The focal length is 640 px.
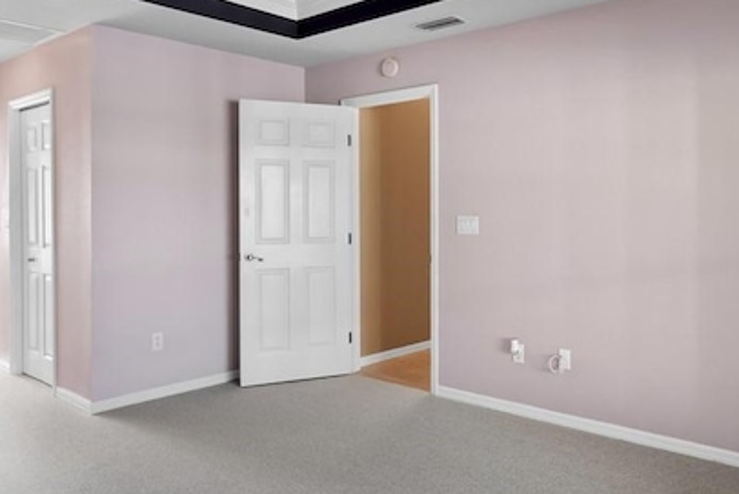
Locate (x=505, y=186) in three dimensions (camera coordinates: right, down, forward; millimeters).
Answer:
(856, -381, 3952)

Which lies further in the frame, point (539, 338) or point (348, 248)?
point (348, 248)

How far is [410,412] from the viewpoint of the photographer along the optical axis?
4031 millimetres

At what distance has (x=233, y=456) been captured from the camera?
3388 mm

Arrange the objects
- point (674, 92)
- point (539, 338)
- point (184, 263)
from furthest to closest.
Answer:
point (184, 263)
point (539, 338)
point (674, 92)

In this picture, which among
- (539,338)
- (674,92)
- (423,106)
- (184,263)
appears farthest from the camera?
(423,106)

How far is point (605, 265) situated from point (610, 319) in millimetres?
303

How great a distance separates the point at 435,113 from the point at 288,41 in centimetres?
113

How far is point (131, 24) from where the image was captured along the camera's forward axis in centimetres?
401

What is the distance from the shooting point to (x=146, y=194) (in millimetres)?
4367

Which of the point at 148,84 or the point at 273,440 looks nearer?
the point at 273,440

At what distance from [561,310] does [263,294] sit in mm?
2122

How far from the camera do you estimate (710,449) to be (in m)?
3.17

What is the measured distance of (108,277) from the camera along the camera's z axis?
165 inches

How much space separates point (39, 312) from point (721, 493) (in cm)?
452

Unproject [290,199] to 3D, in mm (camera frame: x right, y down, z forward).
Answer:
(-576, -356, 4732)

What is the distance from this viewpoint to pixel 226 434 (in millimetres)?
3708

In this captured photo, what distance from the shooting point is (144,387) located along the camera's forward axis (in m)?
4.40

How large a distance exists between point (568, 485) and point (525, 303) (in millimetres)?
1206

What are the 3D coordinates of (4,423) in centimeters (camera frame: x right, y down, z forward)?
(-214, 103, 398)

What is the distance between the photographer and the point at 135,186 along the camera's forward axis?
4.30m

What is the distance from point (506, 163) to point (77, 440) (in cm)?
293

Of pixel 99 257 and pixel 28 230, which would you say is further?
pixel 28 230
